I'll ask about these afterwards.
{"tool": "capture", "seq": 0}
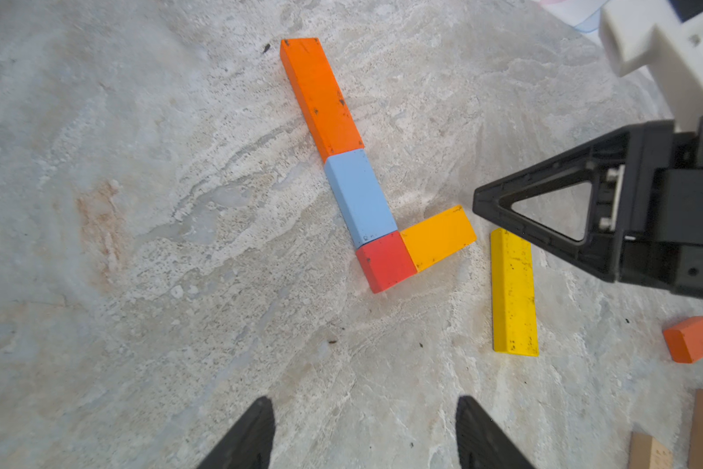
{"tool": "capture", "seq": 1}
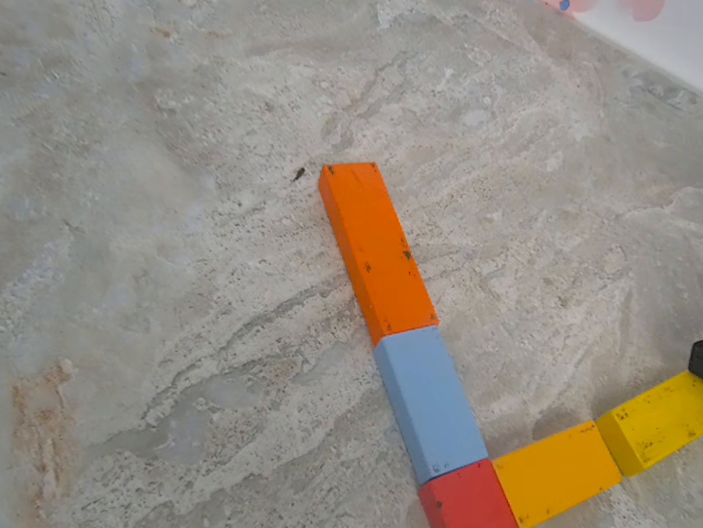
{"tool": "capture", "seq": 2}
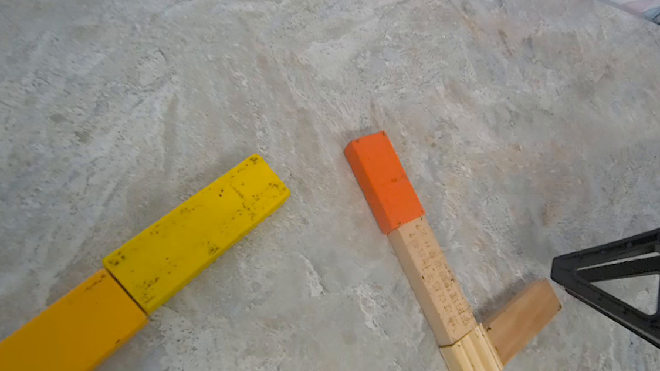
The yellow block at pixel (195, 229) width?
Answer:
3.1 cm
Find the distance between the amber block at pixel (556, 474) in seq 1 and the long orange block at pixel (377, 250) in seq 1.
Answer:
12.3 cm
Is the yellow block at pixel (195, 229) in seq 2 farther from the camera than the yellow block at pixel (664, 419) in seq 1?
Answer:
No
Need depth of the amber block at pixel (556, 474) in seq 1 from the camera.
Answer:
25.2 cm
